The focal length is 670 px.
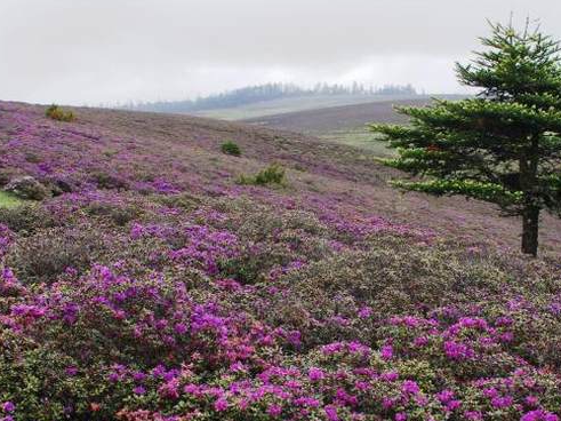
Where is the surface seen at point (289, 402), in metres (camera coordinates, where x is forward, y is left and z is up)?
(8.70, -0.12, -2.53)

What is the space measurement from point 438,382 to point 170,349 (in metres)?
4.25

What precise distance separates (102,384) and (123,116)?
2683 inches

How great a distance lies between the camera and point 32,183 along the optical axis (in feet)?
78.5

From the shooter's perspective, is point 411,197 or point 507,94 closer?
point 507,94

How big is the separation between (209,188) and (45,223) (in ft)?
36.4

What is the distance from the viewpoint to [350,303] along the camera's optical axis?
13237mm

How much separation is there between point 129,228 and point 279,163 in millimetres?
38241

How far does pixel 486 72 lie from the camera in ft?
67.2

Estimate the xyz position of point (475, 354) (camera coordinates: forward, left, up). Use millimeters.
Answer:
(10961, -3268, -2401)

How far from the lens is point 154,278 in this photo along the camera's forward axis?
12603mm

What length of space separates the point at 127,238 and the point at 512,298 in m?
9.25

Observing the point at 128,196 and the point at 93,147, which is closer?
the point at 128,196

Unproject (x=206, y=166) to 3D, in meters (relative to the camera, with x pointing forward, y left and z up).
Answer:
(39.59, 4.28, 2.49)

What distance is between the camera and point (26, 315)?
11597 millimetres

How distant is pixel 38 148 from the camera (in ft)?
109

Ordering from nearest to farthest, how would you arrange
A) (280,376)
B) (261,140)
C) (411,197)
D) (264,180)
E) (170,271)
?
(280,376) < (170,271) < (264,180) < (411,197) < (261,140)

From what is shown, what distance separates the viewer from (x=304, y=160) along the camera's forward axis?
202ft

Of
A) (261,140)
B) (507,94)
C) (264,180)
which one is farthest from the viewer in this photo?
(261,140)

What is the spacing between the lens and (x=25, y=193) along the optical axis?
926 inches

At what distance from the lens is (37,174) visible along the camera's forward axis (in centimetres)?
2626

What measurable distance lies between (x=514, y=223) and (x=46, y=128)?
31.4 meters

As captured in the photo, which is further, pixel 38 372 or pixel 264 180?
pixel 264 180
